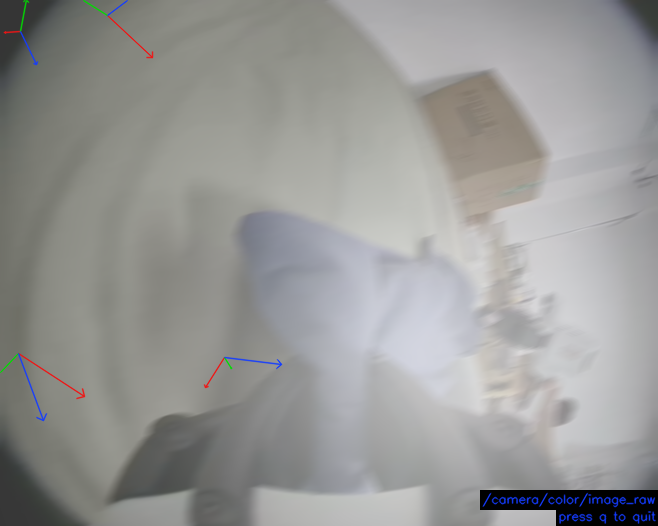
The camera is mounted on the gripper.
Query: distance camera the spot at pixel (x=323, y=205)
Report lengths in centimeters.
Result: 15.7
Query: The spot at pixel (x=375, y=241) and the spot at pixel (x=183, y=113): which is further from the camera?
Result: spot at pixel (x=375, y=241)
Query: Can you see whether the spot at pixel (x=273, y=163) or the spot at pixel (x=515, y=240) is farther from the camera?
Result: spot at pixel (x=515, y=240)
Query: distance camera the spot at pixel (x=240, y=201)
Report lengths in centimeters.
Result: 10.8
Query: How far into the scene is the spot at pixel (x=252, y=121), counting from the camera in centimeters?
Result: 11.8
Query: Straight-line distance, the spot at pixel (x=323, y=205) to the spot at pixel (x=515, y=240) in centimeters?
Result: 309.9
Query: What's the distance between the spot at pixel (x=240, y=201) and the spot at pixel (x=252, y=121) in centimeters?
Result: 6.1
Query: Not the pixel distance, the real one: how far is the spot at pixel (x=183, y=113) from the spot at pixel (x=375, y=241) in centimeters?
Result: 18.6
